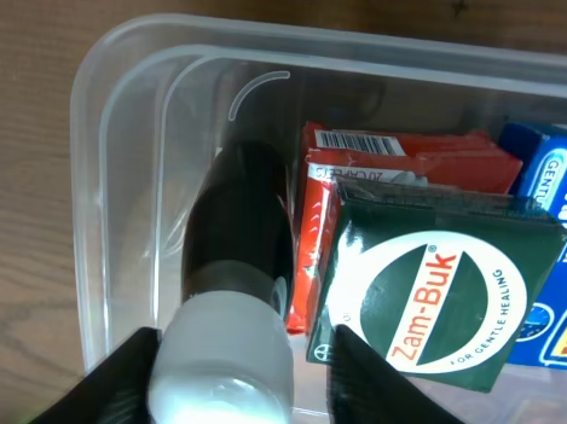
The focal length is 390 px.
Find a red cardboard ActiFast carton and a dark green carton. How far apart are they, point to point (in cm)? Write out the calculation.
Red cardboard ActiFast carton: at (462, 162), depth ≈ 12.5 cm
Dark green carton: at (440, 255), depth ≈ 10.6 cm
Gap in the image plane ≈ 3.2 cm
Depth gap = 12.5 - 10.6 = 1.9 cm
Distance = √(gap in the image plane² + depth gap²) = √(3.2² + 1.9²) = 3.7 cm
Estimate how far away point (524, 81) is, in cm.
14.7
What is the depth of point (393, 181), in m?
0.123
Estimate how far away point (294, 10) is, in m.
0.148
